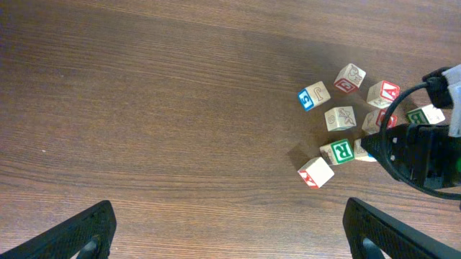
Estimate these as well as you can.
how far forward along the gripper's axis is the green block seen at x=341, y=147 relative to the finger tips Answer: About 21.5 cm.
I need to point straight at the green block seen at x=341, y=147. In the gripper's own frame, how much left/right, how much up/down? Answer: Right: 15.7 cm, down: 9.6 cm.
